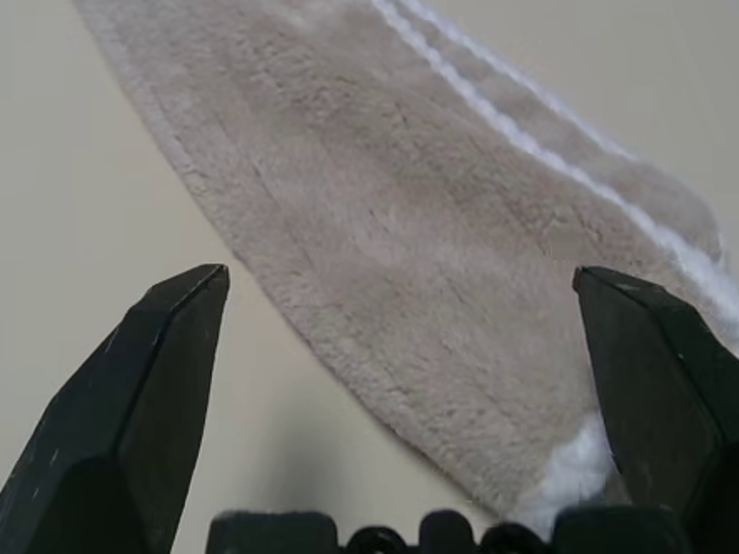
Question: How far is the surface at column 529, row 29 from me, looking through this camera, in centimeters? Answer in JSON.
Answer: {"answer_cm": 27}

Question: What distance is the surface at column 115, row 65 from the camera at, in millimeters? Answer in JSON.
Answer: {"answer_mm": 226}

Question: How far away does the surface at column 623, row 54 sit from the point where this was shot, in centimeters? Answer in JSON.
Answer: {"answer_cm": 26}

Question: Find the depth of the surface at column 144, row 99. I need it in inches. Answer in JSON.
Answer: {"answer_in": 9}

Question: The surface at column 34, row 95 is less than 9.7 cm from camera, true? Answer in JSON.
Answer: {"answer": false}

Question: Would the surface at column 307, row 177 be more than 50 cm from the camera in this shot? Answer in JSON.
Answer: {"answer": false}

